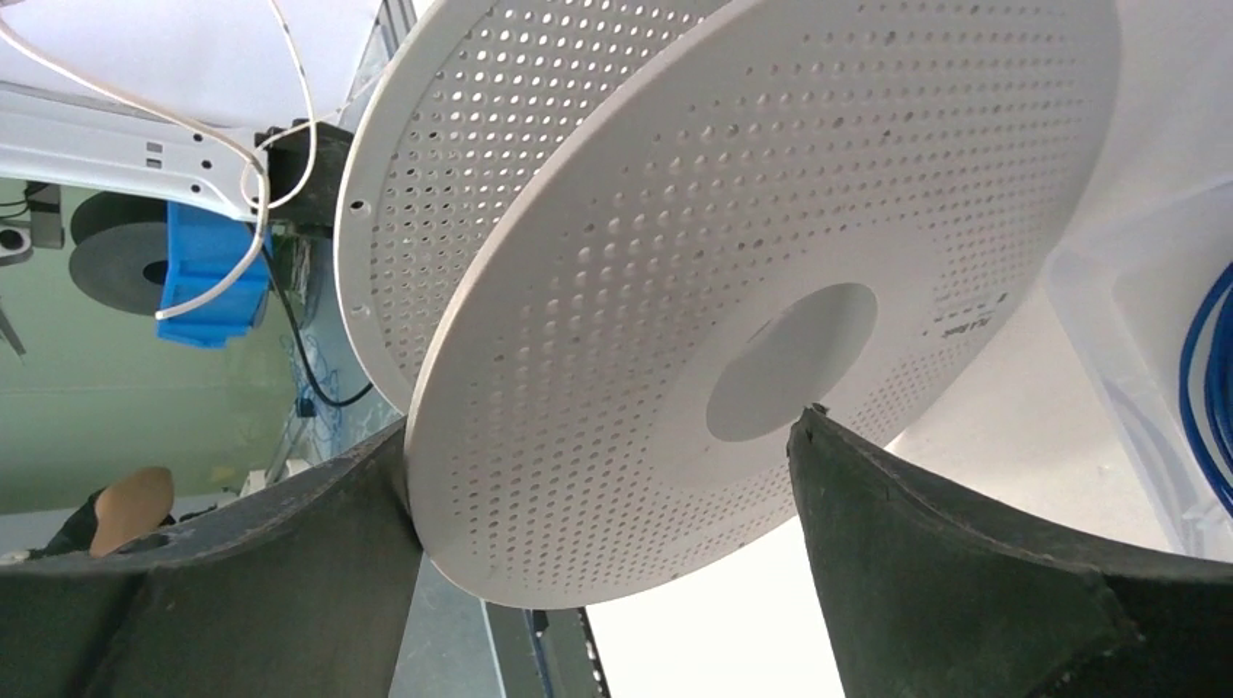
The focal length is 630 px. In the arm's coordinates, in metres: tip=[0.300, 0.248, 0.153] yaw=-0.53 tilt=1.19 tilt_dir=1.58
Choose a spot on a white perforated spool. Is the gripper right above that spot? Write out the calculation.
White perforated spool: pixel (777, 236)
Where the gripper would land: (908, 401)
Gap right in the image ≈ 0.047 m, ignoring height (the point only appears left of the landing spot because of the viewpoint)
Gap up in the image ≈ 0.037 m
Image right, in the arm's axes = (cos(yaw), sin(yaw)) = (cos(-0.53), sin(-0.53)) = (0.863, -0.506)
Image up, in the arm's axes = (-sin(yaw), cos(yaw)) = (0.506, 0.863)
Move = gap right · image right + gap up · image up = 0.047 · (0.863, -0.506) + 0.037 · (0.506, 0.863) = (0.059, 0.008) m
Goal = tip + move = (0.300, 0.248) + (0.059, 0.008) = (0.359, 0.256) m
Length of the move = √(0.059² + 0.008²) = 0.060 m
Lined up (within 0.02 m)? 0.060 ≥ 0.02, so no
